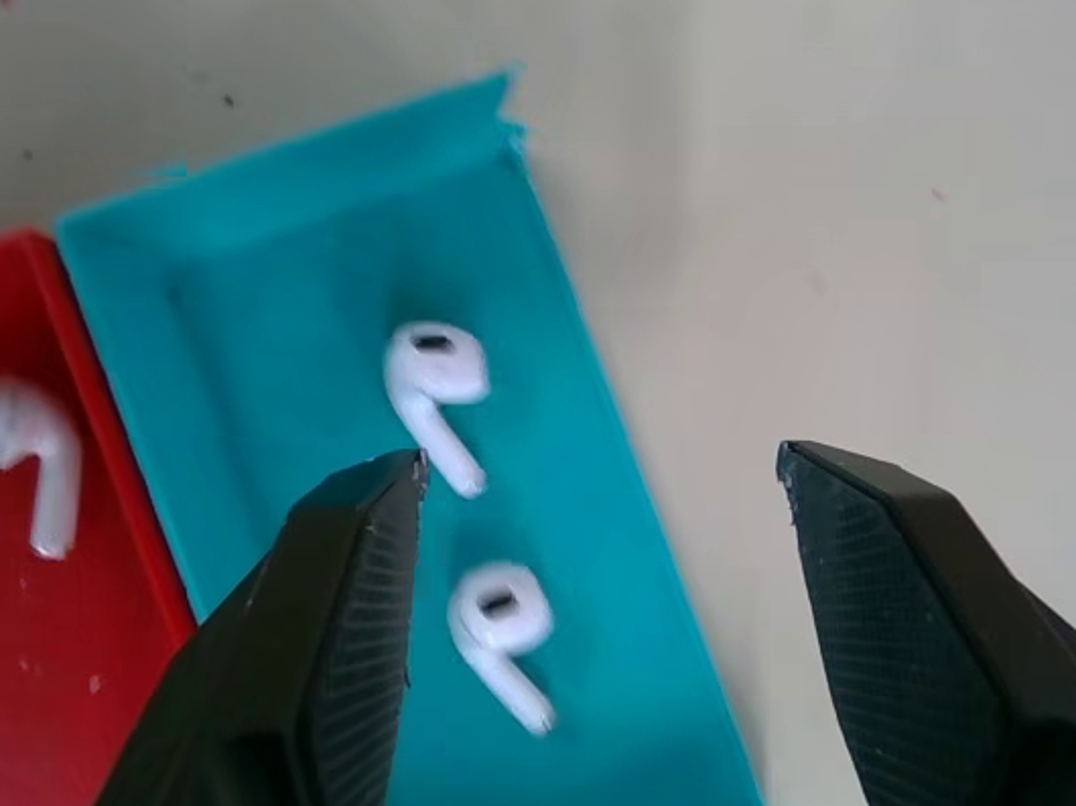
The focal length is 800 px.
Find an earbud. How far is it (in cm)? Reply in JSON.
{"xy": [502, 618], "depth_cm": 14.7}
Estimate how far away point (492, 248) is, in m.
0.16
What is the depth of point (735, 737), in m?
0.16
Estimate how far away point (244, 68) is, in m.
0.16
